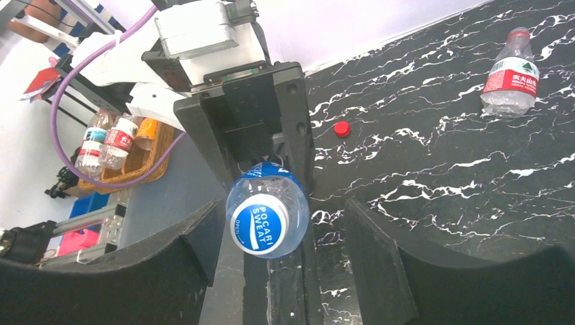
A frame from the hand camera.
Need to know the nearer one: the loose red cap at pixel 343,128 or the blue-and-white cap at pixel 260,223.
The blue-and-white cap is closest.

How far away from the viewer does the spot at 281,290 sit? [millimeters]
It's roughly 517 mm from the lens.

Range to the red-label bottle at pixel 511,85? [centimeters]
It's roughly 45.8 cm from the lens.

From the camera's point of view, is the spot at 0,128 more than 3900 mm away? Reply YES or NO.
NO

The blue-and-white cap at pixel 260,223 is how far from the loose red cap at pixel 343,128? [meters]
My estimate is 0.486 m.

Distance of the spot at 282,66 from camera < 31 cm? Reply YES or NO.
YES

